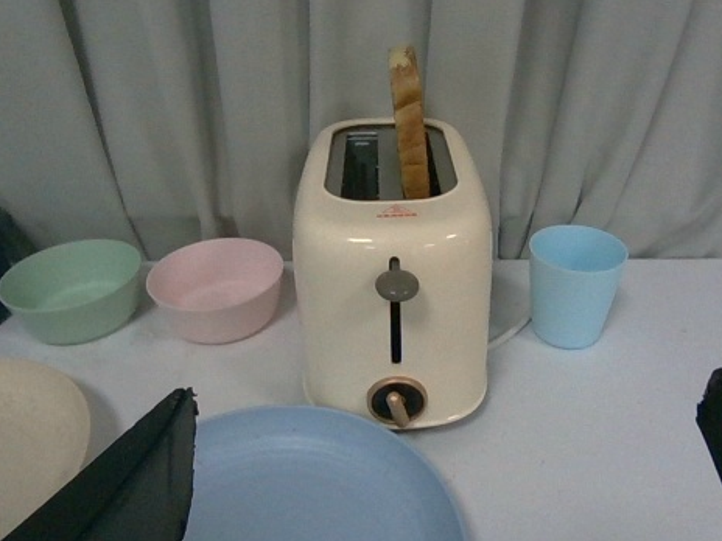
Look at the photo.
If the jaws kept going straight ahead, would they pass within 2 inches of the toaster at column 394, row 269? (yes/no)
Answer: No.
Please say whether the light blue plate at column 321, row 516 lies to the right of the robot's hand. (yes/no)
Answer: No.
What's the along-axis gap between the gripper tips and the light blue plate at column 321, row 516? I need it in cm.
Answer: Approx. 16.9 centimetres.
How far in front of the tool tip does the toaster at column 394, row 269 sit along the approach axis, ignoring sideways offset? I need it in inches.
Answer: Approx. 9.0 inches.
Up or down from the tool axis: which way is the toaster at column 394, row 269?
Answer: Down.
